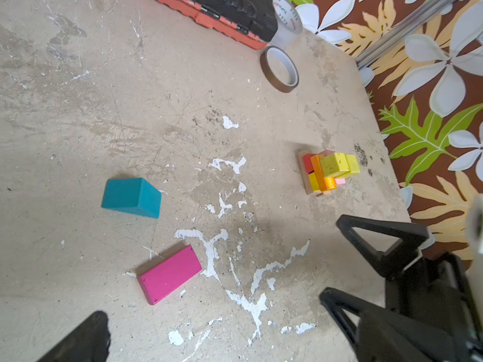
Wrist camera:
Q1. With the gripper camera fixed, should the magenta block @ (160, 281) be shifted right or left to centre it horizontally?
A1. Right

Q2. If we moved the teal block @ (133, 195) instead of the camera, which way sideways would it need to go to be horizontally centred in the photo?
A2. Right

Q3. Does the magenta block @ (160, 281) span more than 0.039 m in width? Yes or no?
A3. No

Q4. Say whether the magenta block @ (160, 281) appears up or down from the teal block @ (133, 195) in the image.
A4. Down

